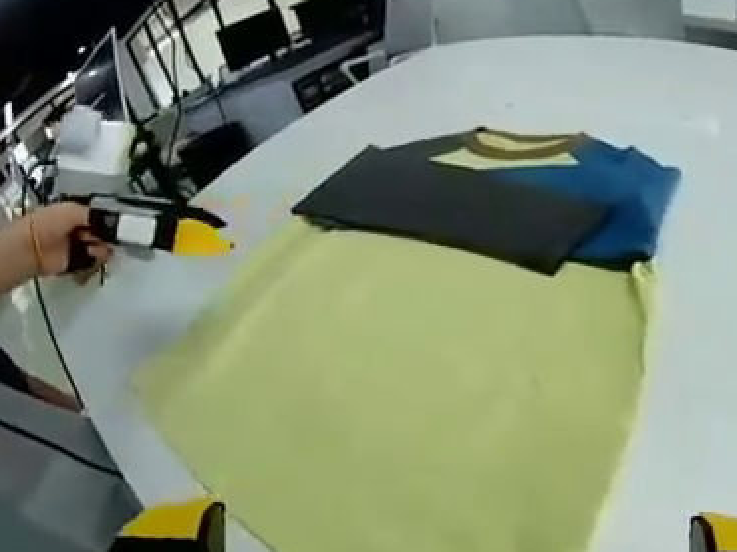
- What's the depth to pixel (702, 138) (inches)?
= 12.9
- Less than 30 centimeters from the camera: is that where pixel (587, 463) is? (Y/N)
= Y
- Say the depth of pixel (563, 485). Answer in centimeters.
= 15.4
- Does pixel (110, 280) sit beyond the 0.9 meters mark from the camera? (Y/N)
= N
